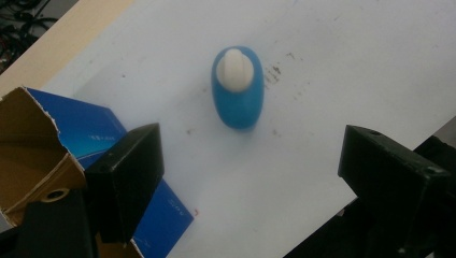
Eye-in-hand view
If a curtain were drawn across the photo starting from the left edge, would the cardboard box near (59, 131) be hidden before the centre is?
yes
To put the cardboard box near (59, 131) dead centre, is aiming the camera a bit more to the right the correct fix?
no
